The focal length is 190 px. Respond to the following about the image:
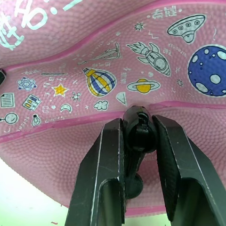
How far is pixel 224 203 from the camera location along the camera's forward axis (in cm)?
5.3

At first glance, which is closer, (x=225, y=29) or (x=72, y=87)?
(x=225, y=29)

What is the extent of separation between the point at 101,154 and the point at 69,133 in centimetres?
5.4

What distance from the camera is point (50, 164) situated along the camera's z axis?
0.110m

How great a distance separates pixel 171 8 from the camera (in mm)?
71

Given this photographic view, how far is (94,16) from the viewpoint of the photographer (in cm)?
7.1

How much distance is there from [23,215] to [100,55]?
0.610 feet

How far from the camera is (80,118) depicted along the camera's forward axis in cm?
11.9

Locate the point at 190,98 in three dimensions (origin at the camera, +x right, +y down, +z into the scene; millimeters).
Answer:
(43, -8, 101)

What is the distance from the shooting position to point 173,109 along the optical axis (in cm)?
10.6

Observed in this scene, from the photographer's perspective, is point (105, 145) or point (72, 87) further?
point (72, 87)

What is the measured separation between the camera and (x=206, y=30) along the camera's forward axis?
74 mm

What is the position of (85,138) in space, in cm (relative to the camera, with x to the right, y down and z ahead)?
(-1.7, 1.6, 11.6)

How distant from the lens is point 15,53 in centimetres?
8.7

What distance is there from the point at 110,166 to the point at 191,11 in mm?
67

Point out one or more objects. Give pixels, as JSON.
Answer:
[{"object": "needle", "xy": [139, 133]}]

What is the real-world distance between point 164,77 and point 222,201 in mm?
69

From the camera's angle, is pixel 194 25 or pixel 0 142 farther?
pixel 0 142
